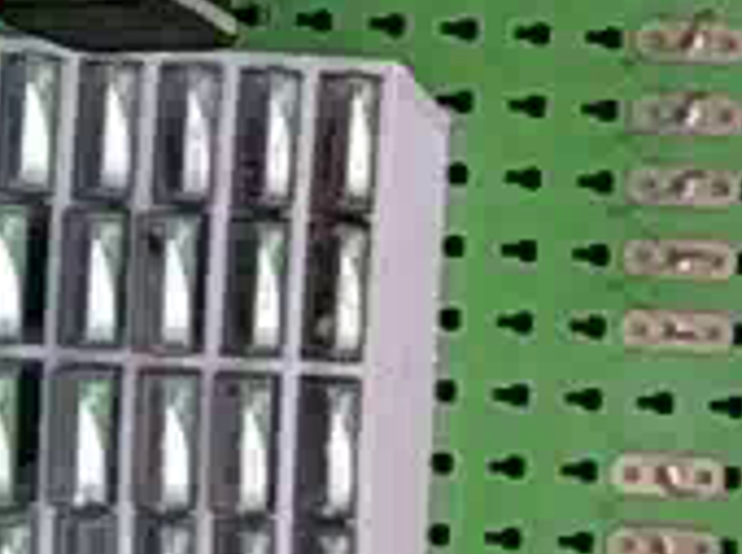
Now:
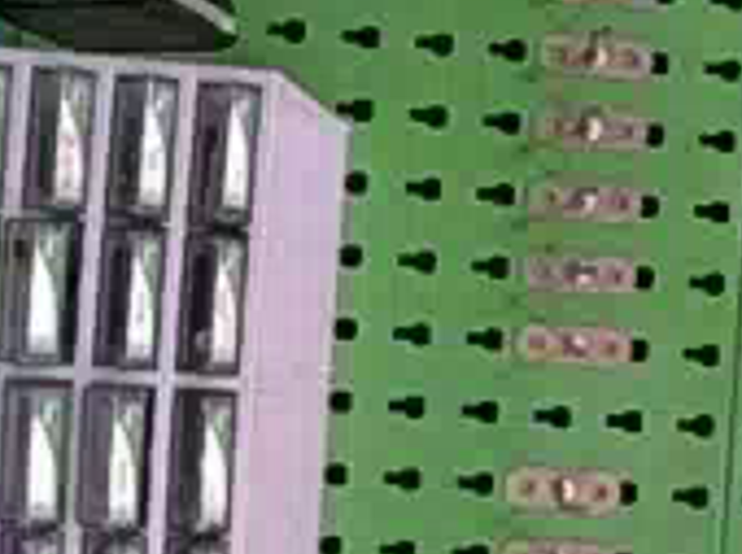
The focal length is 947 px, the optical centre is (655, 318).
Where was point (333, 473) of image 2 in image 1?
[440, 461]
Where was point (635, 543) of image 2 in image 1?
[739, 528]
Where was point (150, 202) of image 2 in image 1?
[274, 194]
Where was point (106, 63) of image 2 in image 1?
[231, 57]
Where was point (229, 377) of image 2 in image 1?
[351, 364]
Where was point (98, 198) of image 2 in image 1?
[224, 190]
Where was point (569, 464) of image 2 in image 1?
[673, 450]
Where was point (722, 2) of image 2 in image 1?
out of view
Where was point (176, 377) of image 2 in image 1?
[301, 364]
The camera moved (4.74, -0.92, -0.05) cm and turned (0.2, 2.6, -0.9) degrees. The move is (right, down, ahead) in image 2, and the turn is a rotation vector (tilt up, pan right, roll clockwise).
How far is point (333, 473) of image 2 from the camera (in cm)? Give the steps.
In image 1: (440, 461)
Lens distortion: small
With the camera's turn undone = (440, 461) rotated by (-0.2, -2.6, 0.9) degrees = (392, 462)
Parallax in x = 392 - 333 = 59 px
Pixels from centre = 392 - 655 = -263 px
Depth = (focal length * move right - pixels from centre * move ahead) / parallax = (947 * 4.74 - (-263) * (-0.05)) / 59 = (4488.78 - 13.15) / 59 = 4475.63 / 59 = 75.9 cm
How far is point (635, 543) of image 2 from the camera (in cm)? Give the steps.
In image 1: (739, 528)
Lens distortion: small
With the camera's turn undone = (739, 528) rotated by (-0.2, -2.6, 0.9) degrees = (693, 532)
Parallax in x = 693 - 635 = 58 px
Pixels from centre = 693 - 655 = 38 px
Depth = (focal length * move right - pixels from centre * move ahead) / parallax = (947 * 4.74 - 38 * (-0.05)) / 58 = (4488.78 - (-1.9)) / 58 = 4490.68 / 58 = 77.4 cm
